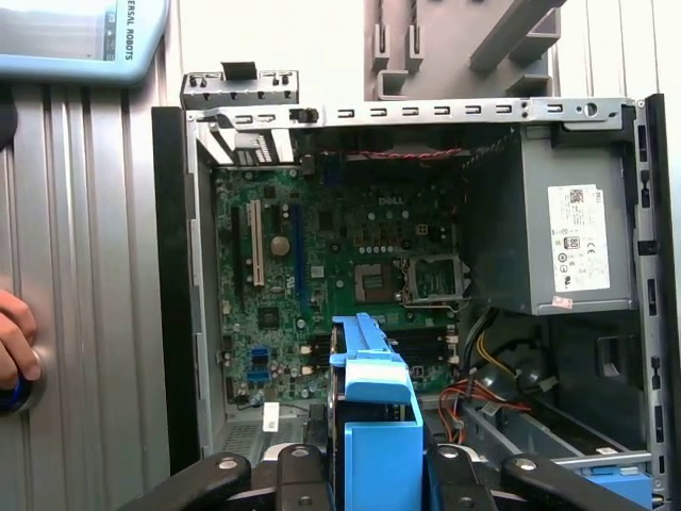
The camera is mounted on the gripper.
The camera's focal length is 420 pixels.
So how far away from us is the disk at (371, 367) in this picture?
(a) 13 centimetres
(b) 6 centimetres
a

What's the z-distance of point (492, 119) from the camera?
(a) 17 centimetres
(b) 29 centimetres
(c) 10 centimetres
b

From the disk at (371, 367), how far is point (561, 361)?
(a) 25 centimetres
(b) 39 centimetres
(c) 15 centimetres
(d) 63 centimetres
b

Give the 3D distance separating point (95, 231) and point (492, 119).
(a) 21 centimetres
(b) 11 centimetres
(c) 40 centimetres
c

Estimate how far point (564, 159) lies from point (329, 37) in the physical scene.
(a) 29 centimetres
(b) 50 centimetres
a

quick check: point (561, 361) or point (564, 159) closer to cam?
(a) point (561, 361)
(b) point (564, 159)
b

